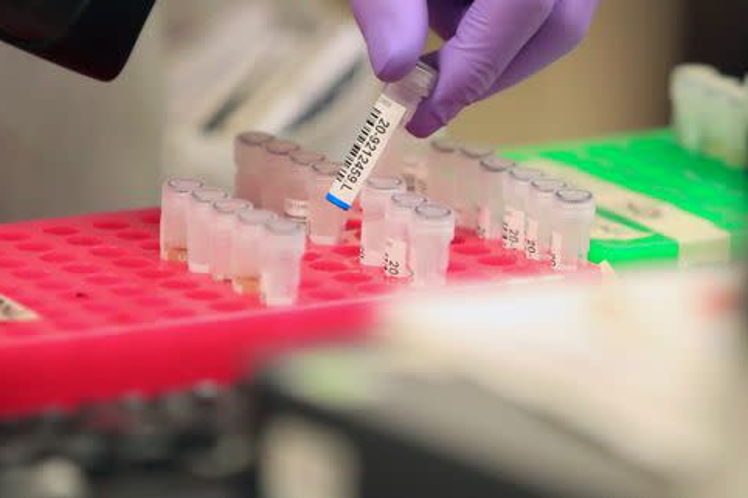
Measured end to end, the sample vial near 380,131 is approximately 4.4 cm.
